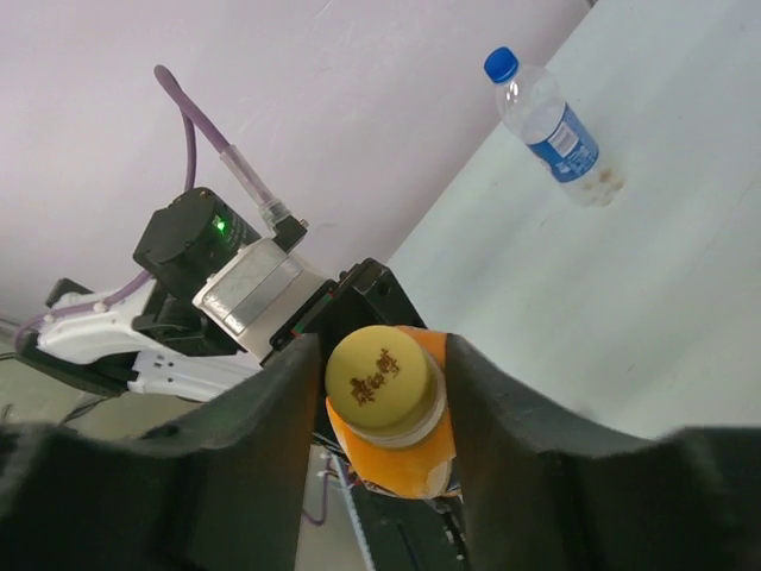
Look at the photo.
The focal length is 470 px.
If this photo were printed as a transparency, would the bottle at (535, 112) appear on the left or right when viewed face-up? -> Right
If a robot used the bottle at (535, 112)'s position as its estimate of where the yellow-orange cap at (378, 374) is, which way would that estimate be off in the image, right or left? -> Right
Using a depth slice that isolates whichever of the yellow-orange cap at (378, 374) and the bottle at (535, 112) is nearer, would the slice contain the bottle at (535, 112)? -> No
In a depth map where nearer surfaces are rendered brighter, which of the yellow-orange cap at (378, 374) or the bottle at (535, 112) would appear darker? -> The bottle
